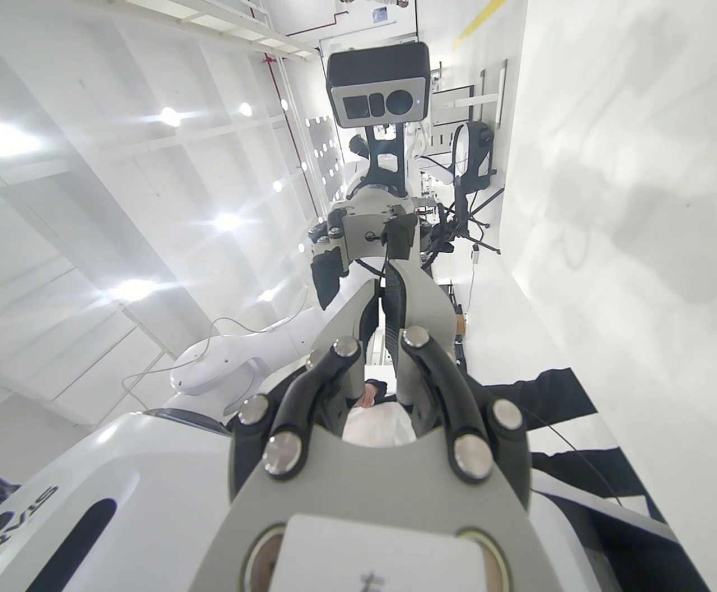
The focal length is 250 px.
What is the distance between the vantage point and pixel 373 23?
17.213ft

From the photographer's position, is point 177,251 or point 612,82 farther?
point 177,251

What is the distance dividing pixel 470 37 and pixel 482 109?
1227 mm

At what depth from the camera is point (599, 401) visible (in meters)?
0.23

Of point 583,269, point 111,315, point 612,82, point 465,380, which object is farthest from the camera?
point 111,315

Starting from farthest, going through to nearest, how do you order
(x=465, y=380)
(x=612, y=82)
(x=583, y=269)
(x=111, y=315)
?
1. (x=111, y=315)
2. (x=583, y=269)
3. (x=612, y=82)
4. (x=465, y=380)

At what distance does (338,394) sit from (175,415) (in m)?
0.43

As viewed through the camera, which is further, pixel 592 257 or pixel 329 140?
pixel 329 140

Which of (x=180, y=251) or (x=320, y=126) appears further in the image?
(x=320, y=126)

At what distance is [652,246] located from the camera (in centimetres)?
17.1

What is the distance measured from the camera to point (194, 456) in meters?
0.31

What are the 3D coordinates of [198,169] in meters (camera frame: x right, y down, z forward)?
(-2.937, -1.738, 4.020)

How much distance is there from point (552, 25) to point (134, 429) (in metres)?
0.68

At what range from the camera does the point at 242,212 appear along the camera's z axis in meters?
4.74

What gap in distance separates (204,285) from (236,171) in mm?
2177

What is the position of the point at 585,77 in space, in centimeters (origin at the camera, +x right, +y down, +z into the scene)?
(18.6, -18.2, 22.7)

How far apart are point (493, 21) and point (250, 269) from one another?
16.485ft

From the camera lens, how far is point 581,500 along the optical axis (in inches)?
13.30

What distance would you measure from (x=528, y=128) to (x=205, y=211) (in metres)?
5.08

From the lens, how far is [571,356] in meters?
0.27

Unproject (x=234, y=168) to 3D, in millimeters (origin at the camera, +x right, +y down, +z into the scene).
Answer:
(-2699, -2006, 4607)

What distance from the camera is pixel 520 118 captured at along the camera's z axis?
35.9cm

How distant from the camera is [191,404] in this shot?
1.318 ft
